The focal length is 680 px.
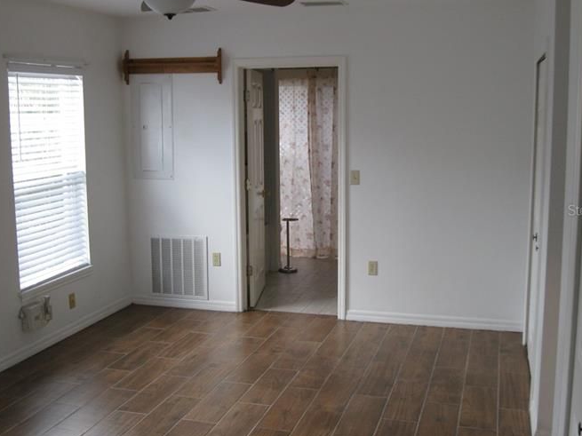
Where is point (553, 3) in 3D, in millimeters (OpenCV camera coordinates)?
(1208, -987, 3138)

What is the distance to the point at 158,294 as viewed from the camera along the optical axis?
6.03m

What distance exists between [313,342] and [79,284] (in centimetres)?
188

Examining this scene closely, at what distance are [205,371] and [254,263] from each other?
166cm

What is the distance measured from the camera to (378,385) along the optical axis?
425 centimetres

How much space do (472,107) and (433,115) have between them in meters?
0.29

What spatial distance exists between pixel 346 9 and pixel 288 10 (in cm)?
46

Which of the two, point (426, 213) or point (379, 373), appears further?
point (426, 213)

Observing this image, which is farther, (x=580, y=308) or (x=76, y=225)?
(x=76, y=225)

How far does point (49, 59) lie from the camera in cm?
481

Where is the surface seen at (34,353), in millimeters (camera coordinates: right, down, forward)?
(-1821, 964, 4787)

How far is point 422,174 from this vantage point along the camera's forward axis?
5.25 meters

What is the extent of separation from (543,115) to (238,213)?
2.57 metres

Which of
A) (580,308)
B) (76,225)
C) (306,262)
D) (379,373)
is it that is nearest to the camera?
(580,308)

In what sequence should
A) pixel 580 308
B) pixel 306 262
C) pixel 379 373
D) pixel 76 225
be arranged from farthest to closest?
pixel 306 262
pixel 76 225
pixel 379 373
pixel 580 308

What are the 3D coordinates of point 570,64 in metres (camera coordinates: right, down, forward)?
(0.94, -0.52, 2.30)

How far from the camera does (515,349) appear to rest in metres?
4.86

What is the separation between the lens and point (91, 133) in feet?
17.6

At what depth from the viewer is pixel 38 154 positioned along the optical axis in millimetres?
4786

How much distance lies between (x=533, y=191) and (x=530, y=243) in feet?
1.28

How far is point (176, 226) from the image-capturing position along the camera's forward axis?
588 centimetres

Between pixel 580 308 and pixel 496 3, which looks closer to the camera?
pixel 580 308

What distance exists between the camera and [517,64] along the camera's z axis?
4.98 metres
